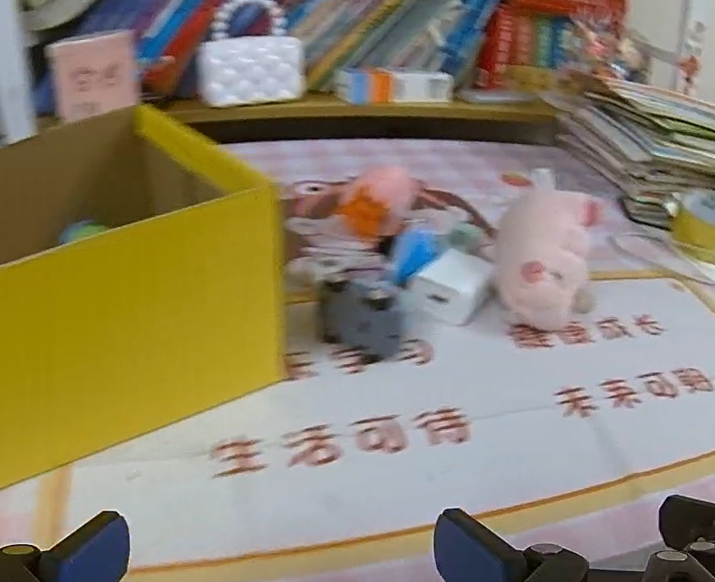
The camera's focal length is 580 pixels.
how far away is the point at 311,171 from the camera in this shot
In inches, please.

23.5 in

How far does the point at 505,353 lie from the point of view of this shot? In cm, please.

35.3 cm

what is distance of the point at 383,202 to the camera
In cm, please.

44.3 cm

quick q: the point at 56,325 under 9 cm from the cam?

No

